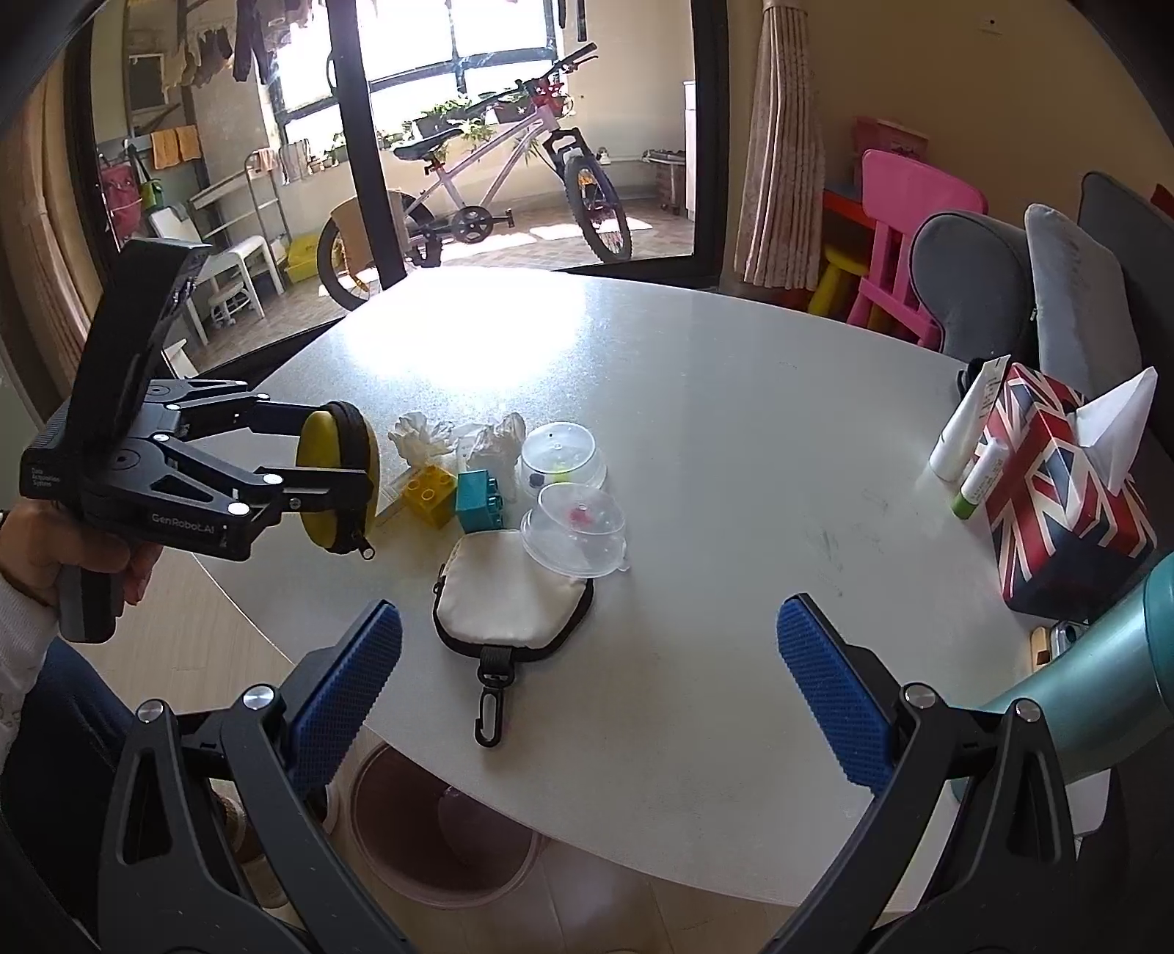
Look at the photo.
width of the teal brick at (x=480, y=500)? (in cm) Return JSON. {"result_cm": 2.8}
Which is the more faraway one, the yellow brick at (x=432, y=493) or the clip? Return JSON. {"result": "yellow brick"}
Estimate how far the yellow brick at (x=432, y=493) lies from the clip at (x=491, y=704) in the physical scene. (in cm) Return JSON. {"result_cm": 13.5}
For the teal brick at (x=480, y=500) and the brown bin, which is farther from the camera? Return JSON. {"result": "brown bin"}
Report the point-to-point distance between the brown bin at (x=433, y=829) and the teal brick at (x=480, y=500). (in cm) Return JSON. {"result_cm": 53.0}
